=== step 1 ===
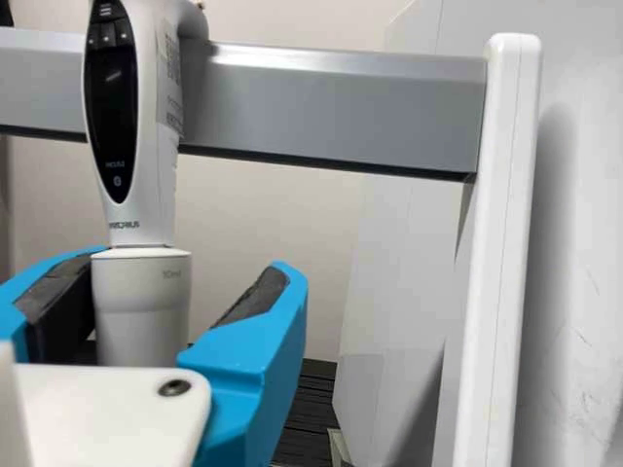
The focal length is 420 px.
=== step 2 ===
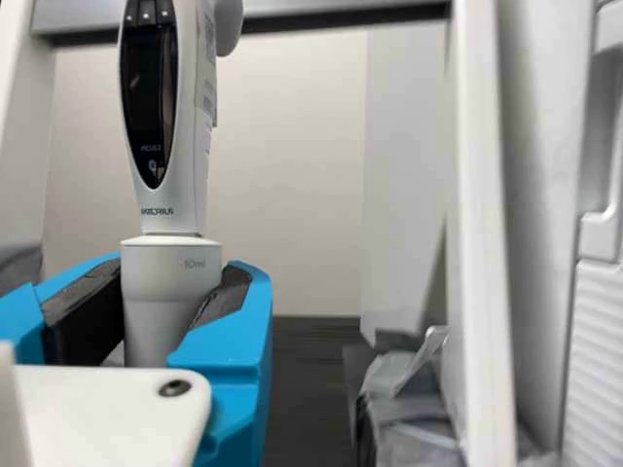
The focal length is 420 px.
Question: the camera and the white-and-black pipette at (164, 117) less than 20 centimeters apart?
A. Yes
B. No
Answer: A

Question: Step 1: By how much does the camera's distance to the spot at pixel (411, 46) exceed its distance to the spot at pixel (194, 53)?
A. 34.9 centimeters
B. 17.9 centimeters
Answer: B

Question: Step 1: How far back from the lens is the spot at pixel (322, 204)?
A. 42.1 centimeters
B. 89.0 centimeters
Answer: B

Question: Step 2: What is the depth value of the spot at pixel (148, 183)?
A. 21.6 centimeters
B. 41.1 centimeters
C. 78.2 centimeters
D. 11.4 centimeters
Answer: D

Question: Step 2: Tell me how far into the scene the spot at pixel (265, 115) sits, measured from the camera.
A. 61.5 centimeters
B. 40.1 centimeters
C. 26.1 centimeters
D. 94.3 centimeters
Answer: D

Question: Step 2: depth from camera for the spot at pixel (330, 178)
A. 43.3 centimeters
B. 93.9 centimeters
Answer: B

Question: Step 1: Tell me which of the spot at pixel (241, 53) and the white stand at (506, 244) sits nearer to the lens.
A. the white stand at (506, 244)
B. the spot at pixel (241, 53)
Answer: A

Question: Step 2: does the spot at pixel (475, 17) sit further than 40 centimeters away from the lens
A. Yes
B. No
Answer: B

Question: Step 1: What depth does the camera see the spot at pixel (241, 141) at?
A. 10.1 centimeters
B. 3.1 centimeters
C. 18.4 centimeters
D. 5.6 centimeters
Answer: C

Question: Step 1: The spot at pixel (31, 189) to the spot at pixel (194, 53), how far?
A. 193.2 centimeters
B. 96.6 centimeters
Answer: B

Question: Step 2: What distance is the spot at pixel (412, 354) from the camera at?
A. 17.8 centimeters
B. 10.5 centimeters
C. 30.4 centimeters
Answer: C

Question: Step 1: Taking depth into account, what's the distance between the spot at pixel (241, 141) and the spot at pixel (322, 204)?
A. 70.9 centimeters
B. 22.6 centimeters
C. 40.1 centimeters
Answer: A

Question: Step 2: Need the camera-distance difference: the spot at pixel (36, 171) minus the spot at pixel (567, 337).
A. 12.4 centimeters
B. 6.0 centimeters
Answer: B

